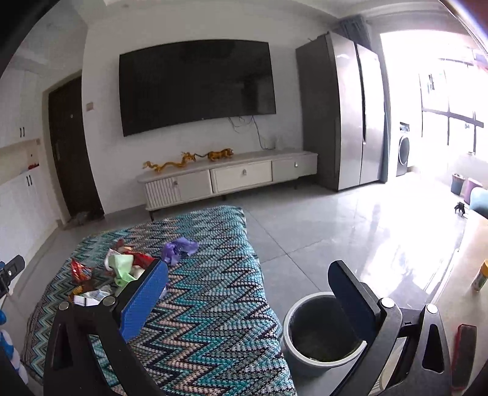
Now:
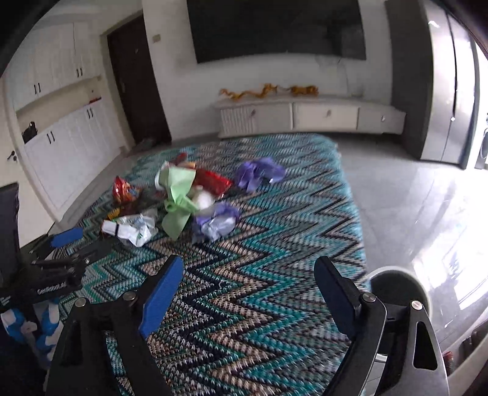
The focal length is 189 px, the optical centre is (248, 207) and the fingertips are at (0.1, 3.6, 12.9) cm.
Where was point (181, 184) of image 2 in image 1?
[124, 265]
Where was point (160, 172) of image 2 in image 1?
[108, 257]
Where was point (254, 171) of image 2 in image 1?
[174, 249]
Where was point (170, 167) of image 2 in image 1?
[115, 254]
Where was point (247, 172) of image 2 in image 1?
[169, 251]
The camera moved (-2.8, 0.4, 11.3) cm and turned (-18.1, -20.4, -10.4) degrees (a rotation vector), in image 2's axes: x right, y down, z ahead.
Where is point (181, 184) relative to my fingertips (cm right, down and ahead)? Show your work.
Same point in image 1: (124, 265)
Lens distortion: too large to triangulate
Depth ≈ 25.1 cm
Right of the camera ≈ -9.3 cm
Down from the camera ≈ -3.2 cm
From the fingertips = (right, down, depth) - fingertips = (-9.3, -3.2, 25.1) - (0.1, 3.6, 12.9) = (-9.4, -6.8, 12.2) cm
Between the fingers? no
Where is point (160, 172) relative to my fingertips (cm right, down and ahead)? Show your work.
Same point in image 1: (108, 257)
Lens distortion: too large to triangulate
Depth ≈ 24.5 cm
Right of the camera ≈ -12.5 cm
Down from the camera ≈ -5.0 cm
From the fingertips = (right, down, depth) - fingertips = (-12.5, -5.0, 24.5) - (0.1, 3.6, 12.9) = (-12.6, -8.6, 11.6) cm
Between the fingers? no
